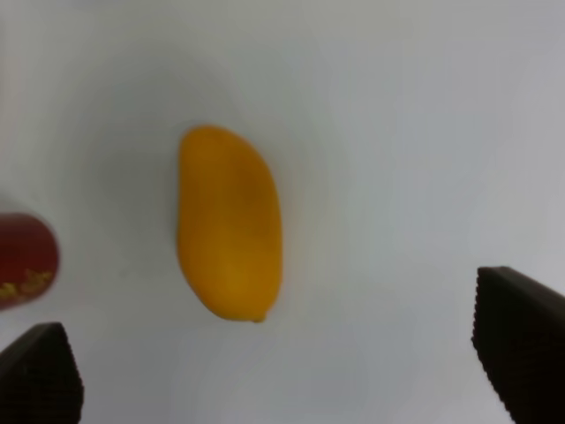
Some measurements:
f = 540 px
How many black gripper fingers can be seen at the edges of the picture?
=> There are two black gripper fingers.
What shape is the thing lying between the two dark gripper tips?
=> It is a slightly curved, elongated oval.
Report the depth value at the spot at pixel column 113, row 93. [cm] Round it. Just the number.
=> 38
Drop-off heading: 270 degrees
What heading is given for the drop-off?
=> 270 degrees
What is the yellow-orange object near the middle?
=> It looks like a mango
